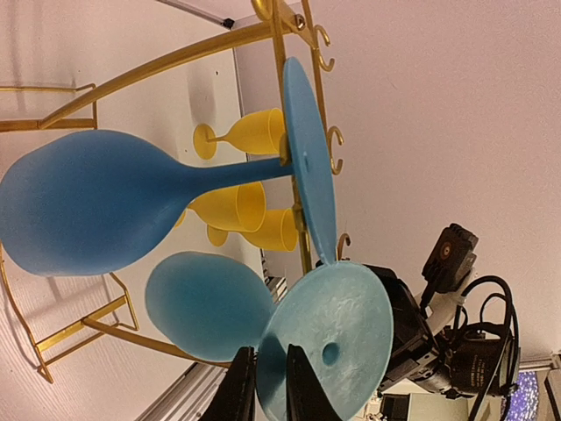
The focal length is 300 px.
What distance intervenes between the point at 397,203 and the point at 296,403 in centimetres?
68.6

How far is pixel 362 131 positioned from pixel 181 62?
57.2 cm

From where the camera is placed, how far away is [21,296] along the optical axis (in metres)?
0.251

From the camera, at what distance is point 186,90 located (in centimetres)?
53.6

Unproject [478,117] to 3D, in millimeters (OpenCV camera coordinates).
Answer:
(463, -198, 541)

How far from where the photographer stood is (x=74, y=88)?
12.67 inches

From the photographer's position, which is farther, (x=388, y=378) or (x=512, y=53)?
(x=512, y=53)

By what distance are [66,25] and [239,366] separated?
0.455m

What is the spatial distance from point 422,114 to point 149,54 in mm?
578

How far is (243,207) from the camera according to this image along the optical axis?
0.448 metres

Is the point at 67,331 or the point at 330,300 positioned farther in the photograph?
the point at 67,331

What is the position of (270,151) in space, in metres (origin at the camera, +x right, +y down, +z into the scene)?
(-0.003, -0.094, 0.513)

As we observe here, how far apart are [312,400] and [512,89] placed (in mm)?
746

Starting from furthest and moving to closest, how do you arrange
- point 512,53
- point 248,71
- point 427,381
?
point 248,71 → point 512,53 → point 427,381

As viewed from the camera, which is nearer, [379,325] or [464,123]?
[379,325]

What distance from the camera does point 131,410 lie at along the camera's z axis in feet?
1.209

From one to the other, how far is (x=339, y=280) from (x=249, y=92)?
720 mm

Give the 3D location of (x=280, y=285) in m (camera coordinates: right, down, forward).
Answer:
(0.024, 0.237, 0.860)

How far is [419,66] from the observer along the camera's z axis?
0.566 metres

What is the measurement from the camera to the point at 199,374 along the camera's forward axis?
524mm

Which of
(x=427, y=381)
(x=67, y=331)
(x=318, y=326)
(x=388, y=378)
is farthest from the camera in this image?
(x=67, y=331)

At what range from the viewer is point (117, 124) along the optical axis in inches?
15.53

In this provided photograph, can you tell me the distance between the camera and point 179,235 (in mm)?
519
